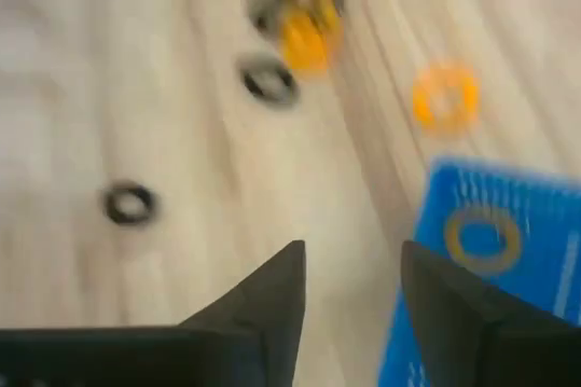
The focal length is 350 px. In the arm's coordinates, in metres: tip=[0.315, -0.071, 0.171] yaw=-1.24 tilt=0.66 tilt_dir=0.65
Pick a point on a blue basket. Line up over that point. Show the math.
Blue basket: at (569, 216)
Spot straight below the gripper: (390, 276)
Error right in the image ≈ 0.117 m
Error up in the image ≈ 0.035 m
Image right, in the arm's axes = (cos(yaw), sin(yaw)) = (cos(-1.24), sin(-1.24)) = (0.325, -0.946)
Image up, in the arm's axes = (-sin(yaw), cos(yaw)) = (0.946, 0.325)
Move = error right · image right + error up · image up = 0.117 · (0.325, -0.946) + 0.035 · (0.946, 0.325) = (0.071, -0.099) m
New position = tip + move = (0.315, -0.071) + (0.071, -0.099) = (0.386, -0.170) m
Length of the move = √(0.071² + (-0.099)²) = 0.122 m
Lined up already (within 0.02 m)? 0.122 ≥ 0.02, so no
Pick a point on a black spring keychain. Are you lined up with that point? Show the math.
Black spring keychain: at (126, 217)
Spot straight below the gripper: (390, 276)
Error right in the image ≈ -0.254 m
Error up in the image ≈ 0.057 m
Image right, in the arm's axes = (cos(yaw), sin(yaw)) = (cos(-1.24), sin(-1.24)) = (0.325, -0.946)
Image up, in the arm's axes = (-sin(yaw), cos(yaw)) = (0.946, 0.325)
Move = error right · image right + error up · image up = -0.254 · (0.325, -0.946) + 0.057 · (0.946, 0.325) = (-0.029, 0.259) m
New position = tip + move = (0.315, -0.071) + (-0.029, 0.259) = (0.286, 0.188) m
Length of the move = √((-0.029)² + 0.259²) = 0.261 m
Lined up (within 0.02 m)? 0.261 ≥ 0.02, so no
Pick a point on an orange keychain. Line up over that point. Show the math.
Orange keychain: at (442, 79)
Spot straight below the gripper: (390, 276)
Error right in the image ≈ 0.051 m
Error up in the image ≈ 0.163 m
Image right, in the arm's axes = (cos(yaw), sin(yaw)) = (cos(-1.24), sin(-1.24)) = (0.325, -0.946)
Image up, in the arm's axes = (-sin(yaw), cos(yaw)) = (0.946, 0.325)
Move = error right · image right + error up · image up = 0.051 · (0.325, -0.946) + 0.163 · (0.946, 0.325) = (0.171, 0.005) m
New position = tip + move = (0.315, -0.071) + (0.171, 0.005) = (0.486, -0.066) m
Length of the move = √(0.171² + 0.005²) = 0.171 m
Lined up already (within 0.02 m)? 0.171 ≥ 0.02, so no
